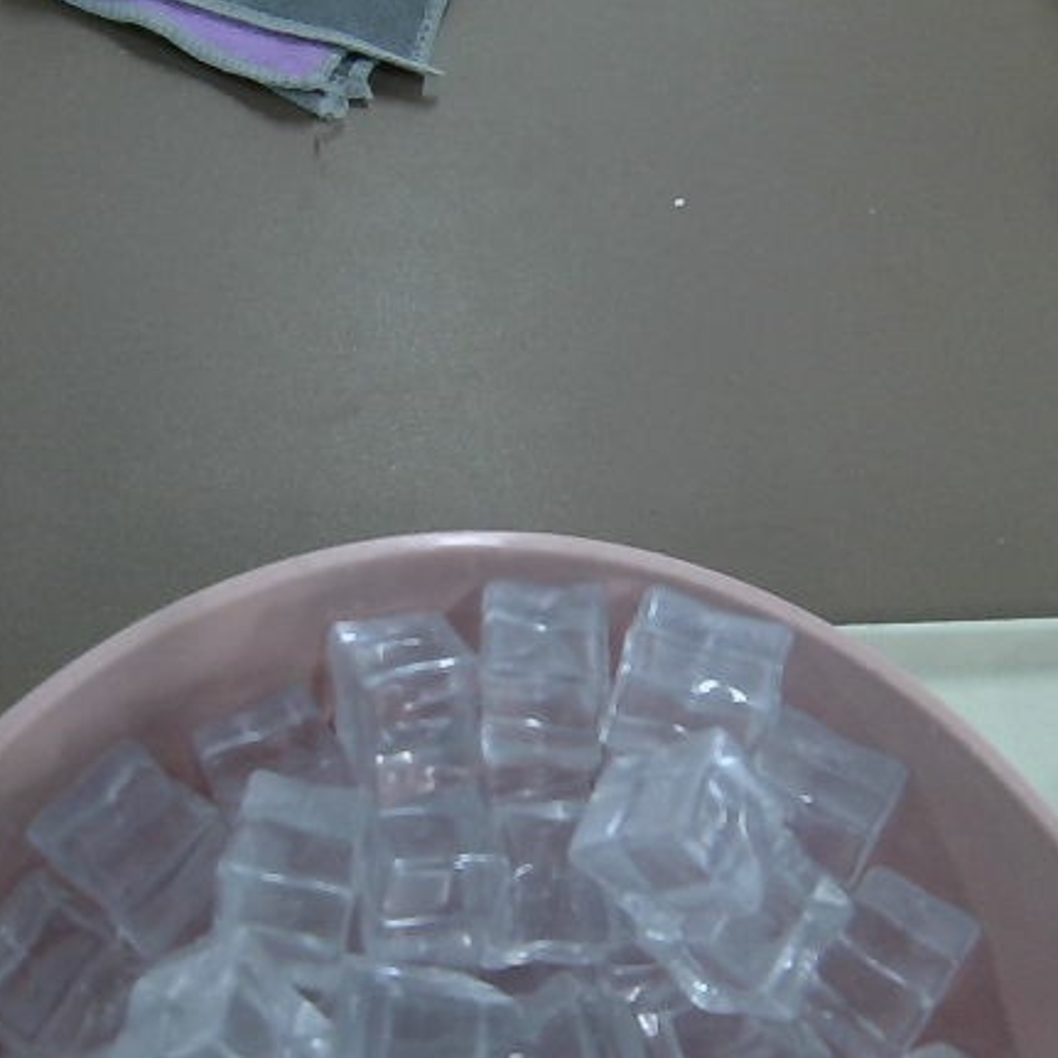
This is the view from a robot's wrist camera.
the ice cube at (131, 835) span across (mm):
28
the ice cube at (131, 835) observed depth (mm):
179
